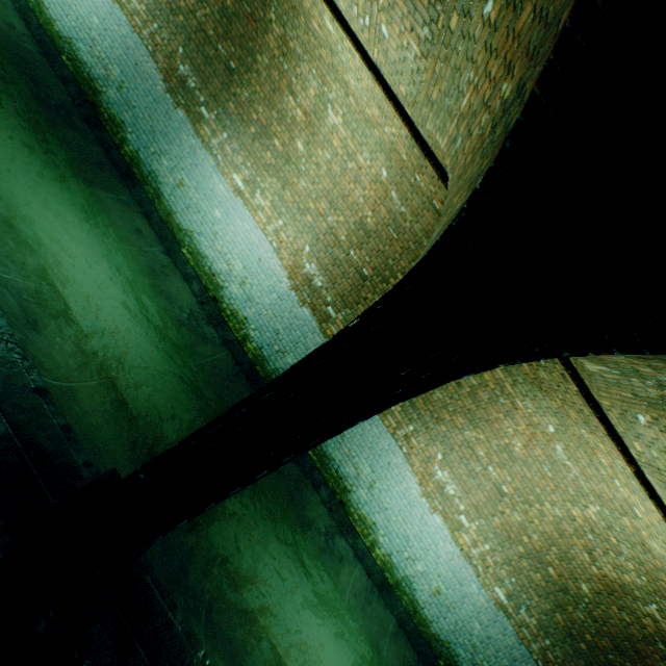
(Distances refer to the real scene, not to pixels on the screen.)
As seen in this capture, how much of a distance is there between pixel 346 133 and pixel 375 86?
61.3 inches

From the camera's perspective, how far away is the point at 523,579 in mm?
6629

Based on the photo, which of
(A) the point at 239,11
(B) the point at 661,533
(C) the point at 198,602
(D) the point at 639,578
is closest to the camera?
(C) the point at 198,602

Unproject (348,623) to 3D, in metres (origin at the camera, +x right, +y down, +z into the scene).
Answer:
(0.25, 4.87, 5.57)

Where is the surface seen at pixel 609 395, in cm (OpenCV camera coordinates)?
(309, 70, 372)

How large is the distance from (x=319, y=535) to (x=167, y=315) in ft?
16.3

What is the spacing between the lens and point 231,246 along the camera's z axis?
7035mm

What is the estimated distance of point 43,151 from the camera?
5711mm

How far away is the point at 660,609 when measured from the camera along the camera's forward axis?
5.44 m

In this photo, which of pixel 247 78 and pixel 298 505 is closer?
pixel 298 505

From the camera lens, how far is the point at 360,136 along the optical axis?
18.4ft

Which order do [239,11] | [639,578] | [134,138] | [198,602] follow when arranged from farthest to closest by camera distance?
[134,138], [239,11], [639,578], [198,602]

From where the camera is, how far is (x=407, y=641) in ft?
21.6

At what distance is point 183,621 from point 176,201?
7.12 m

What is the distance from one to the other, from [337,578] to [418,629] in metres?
2.43

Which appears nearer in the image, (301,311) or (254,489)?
(254,489)

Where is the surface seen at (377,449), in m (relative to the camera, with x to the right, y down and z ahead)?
(0.91, 2.39, 6.86)

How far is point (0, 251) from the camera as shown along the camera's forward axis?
341cm

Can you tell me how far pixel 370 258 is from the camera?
6.48 m

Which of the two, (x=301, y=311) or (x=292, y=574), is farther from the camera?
(x=301, y=311)

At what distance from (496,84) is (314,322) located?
17.1ft

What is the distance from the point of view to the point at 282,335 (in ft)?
22.9

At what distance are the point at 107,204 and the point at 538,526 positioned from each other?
10235 mm
